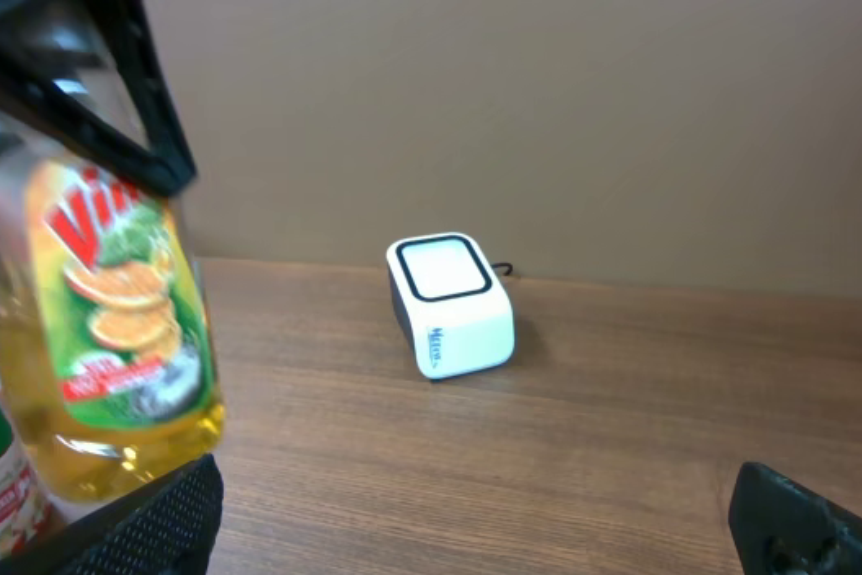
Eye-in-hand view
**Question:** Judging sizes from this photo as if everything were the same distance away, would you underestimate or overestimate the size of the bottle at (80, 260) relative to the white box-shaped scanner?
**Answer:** overestimate

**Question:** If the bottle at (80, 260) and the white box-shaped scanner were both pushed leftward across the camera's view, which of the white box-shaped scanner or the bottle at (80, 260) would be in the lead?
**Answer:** the bottle

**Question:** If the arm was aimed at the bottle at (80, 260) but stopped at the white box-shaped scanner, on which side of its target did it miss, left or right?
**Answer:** right

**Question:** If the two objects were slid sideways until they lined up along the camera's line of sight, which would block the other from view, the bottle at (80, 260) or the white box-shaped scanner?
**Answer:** the bottle

